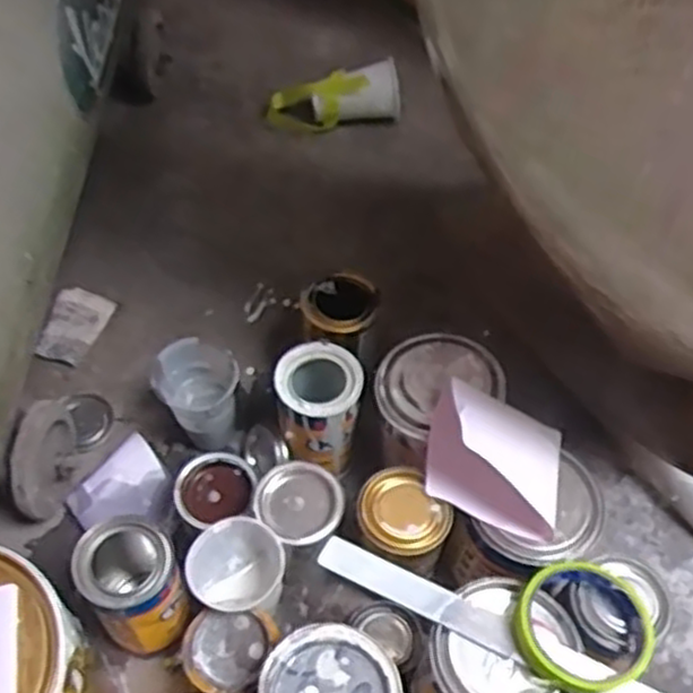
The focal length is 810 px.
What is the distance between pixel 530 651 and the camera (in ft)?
1.807

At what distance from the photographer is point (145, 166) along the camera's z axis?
1045mm

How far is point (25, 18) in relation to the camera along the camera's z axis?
59.0 cm

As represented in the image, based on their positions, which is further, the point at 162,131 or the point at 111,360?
the point at 162,131

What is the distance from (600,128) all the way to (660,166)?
0.040 m

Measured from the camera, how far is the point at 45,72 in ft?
1.975

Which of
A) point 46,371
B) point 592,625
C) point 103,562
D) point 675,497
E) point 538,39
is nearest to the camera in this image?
point 538,39

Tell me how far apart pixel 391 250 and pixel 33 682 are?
649mm

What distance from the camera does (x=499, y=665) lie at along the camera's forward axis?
1.838 feet

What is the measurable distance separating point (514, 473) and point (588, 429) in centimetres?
26.3

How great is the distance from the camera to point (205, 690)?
2.009ft

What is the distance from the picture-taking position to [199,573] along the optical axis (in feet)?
2.161

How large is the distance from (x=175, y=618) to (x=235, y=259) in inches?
17.42

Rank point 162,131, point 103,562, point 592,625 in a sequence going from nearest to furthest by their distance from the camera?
1. point 592,625
2. point 103,562
3. point 162,131

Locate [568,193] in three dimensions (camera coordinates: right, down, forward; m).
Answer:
(0.134, -0.092, 0.505)

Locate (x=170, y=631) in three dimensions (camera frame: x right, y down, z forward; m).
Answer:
(-0.149, 0.241, 0.666)

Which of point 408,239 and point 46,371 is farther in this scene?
point 408,239

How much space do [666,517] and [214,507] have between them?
0.438 meters

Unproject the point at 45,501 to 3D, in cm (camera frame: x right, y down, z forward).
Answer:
(-28.2, 14.5, 74.2)

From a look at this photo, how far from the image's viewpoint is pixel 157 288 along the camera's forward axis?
36.33 inches

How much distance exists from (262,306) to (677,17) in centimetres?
59.1

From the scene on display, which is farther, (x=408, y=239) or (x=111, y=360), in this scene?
(x=408, y=239)

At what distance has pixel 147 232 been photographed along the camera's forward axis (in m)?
0.952
